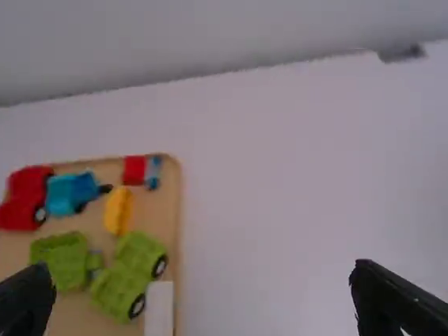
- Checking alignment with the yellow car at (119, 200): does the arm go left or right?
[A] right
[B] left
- B
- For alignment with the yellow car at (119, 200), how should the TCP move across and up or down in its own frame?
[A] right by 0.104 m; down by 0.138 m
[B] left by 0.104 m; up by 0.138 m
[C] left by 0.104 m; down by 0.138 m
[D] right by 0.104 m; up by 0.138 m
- C
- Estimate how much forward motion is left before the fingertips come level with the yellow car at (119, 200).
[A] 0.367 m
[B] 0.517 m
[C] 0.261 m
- C
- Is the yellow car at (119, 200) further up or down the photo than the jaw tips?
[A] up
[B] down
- A
